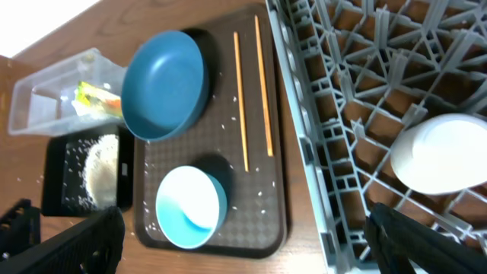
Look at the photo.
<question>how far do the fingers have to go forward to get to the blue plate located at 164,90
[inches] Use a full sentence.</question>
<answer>The forward distance from the fingertips along the approach axis to the blue plate located at 164,90 is 16.0 in.</answer>
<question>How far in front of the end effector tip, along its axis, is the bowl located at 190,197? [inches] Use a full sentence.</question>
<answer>To be level with the bowl located at 190,197, the gripper must still advance 10.6 in.</answer>
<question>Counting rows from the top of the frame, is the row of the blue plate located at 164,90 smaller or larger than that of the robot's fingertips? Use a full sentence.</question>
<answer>The row number is smaller for the blue plate located at 164,90.</answer>
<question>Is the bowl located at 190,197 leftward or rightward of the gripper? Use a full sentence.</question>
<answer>For alignment with the bowl located at 190,197, the direction of travel is left.</answer>
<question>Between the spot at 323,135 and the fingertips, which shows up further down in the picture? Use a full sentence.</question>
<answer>The fingertips are further down in the picture.</answer>
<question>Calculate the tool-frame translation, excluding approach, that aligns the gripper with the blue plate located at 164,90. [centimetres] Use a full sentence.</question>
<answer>To center the blue plate located at 164,90 on the tool axis, the gripper moves 15.4 cm to the left and 4.9 cm down.</answer>
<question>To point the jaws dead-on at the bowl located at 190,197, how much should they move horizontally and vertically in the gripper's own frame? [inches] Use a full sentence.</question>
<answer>The sideways and vertical offset from the gripper's axis to the bowl located at 190,197 is 3.5 in to the left and 7.9 in down.</answer>
